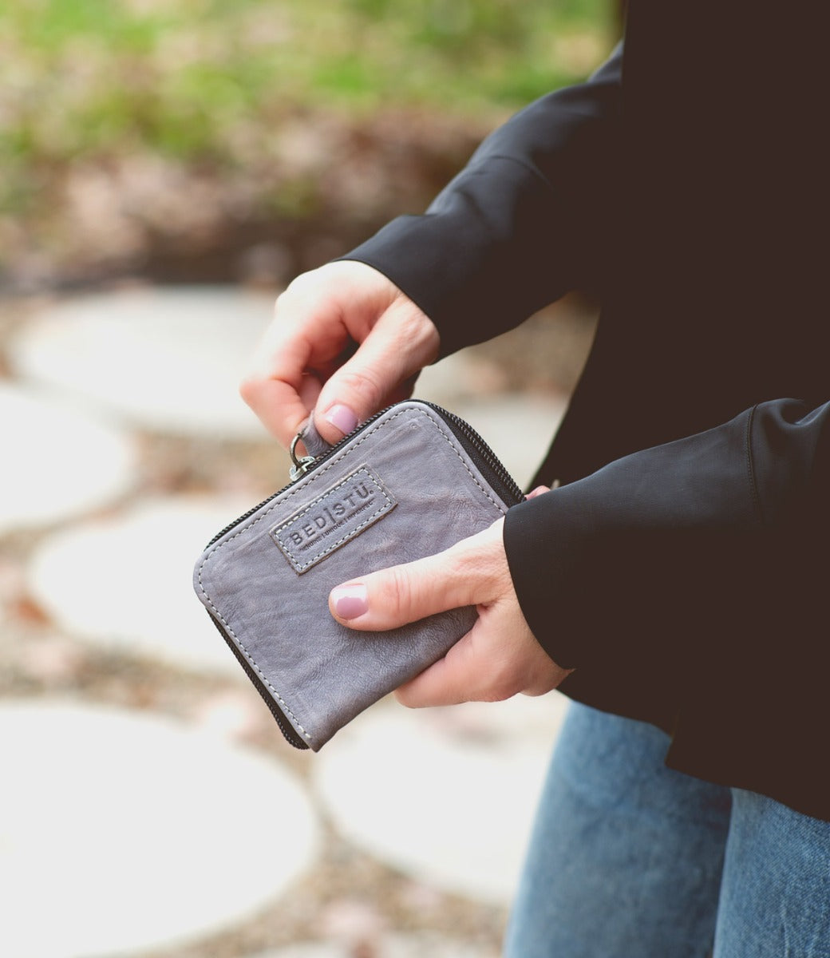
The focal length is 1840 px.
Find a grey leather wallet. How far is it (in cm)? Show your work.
Pixel: (340, 543)
Opposite edges: (259, 693), (452, 413)
Span in the image = √((452 − 259)² + (693 − 413)²) = 340 px
Physical span ≈ 12.7 cm
Depth = focal length × physical span ÷ span in the image = 1840 × 12.7 ÷ 340 = 68.7 cm
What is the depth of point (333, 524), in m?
0.69
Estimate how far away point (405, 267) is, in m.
0.74
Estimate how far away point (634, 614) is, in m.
0.64
